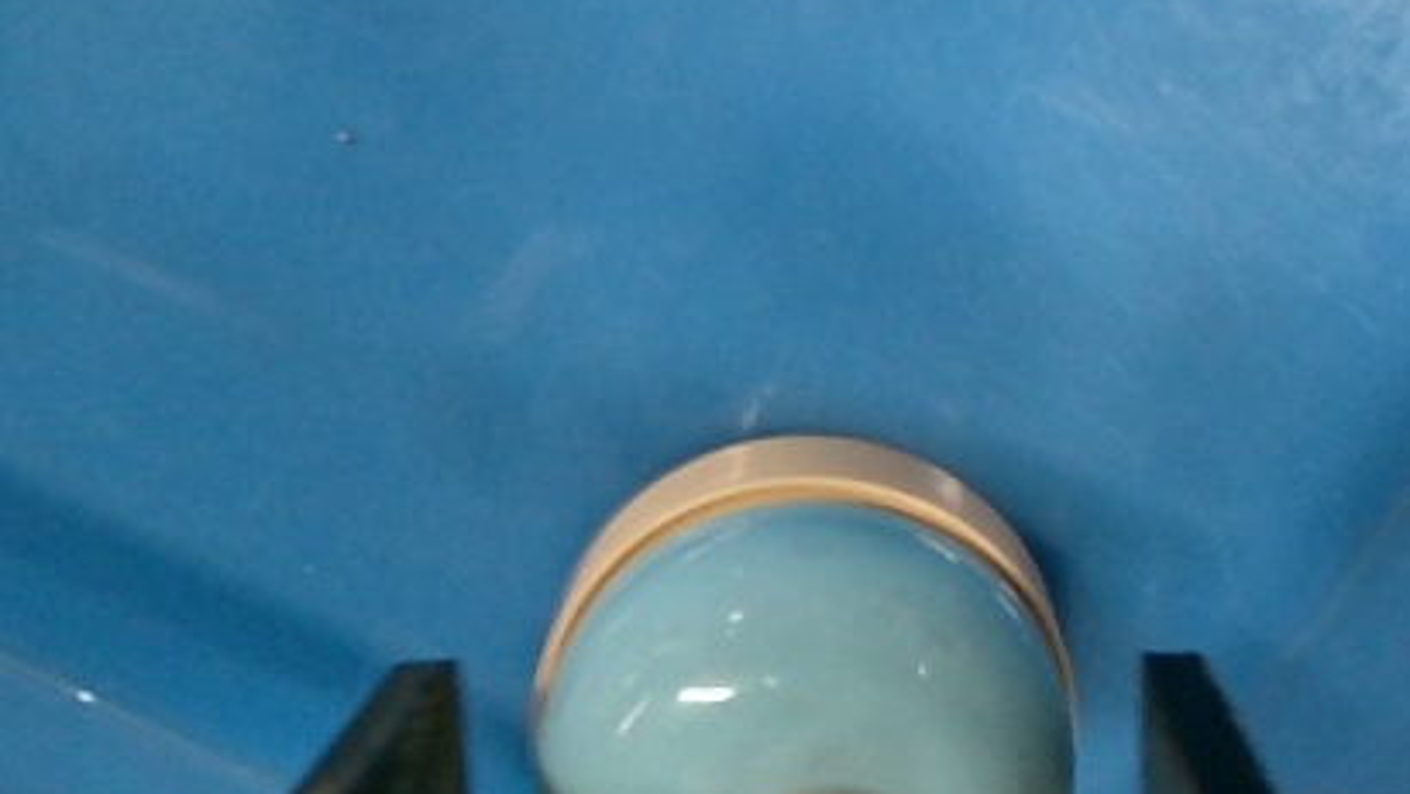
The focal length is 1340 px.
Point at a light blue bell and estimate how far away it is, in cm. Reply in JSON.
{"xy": [803, 761], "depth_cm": 12.9}
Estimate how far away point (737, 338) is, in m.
0.16
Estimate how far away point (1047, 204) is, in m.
0.16
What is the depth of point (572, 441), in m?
0.16
